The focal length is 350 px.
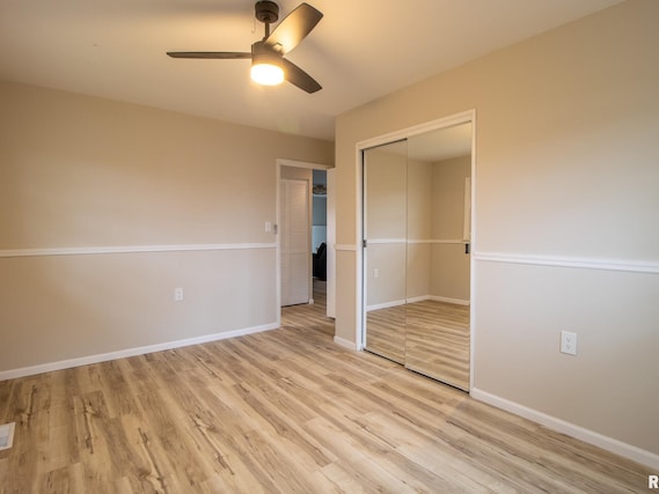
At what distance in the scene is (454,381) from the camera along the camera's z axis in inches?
103

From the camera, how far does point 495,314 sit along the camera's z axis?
2.29 metres

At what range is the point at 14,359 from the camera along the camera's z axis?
281 centimetres

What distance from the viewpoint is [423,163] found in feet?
10.8

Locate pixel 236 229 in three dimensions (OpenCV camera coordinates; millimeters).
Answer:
(-1029, -194, 3891)

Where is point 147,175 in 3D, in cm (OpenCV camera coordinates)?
(-173, -68, 334)

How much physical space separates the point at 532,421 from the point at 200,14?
3.01 meters

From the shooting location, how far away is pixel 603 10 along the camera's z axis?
1775mm

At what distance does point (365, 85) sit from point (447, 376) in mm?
2399

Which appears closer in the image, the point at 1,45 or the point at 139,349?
the point at 1,45

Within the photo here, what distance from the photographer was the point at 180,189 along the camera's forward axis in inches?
138

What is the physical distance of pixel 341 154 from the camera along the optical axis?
3.54m

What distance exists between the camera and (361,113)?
3278 millimetres

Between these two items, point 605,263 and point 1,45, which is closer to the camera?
point 605,263

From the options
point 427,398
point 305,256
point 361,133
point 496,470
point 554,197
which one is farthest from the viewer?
point 305,256

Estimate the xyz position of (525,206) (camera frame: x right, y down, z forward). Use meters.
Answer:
(1.20, -0.25, 2.12)

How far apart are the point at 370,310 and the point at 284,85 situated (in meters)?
2.20

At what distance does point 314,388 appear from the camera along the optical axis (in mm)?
2574

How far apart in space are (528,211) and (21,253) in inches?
147

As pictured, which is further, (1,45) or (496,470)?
(1,45)

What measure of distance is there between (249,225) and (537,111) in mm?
2931

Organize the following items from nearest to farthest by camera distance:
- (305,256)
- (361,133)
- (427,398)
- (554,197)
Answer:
(554,197) → (427,398) → (361,133) → (305,256)

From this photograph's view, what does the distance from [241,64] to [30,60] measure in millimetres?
1449
